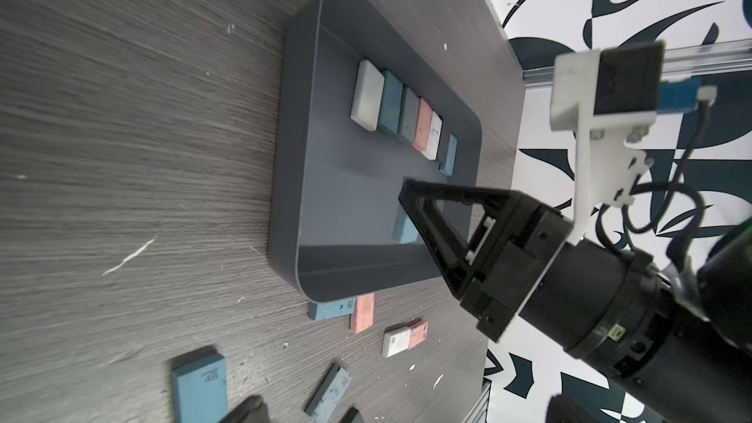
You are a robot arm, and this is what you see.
Assuming x increases rightward, does the blue eraser at (198, 381) have a smaller x-coordinate than the image's centre pixel?
Options: no | yes
yes
If this photo were printed on thin paper and viewed through the back against a light, would the white eraser at (369, 78) appear to the left or right of the blue eraser at (198, 381)?
Options: right | left
left
A curtain is raised over the photo from its bottom edge. Which of the white eraser at (369, 78) or the blue eraser at (198, 381) gets covered first?
Options: the blue eraser | the white eraser
the blue eraser
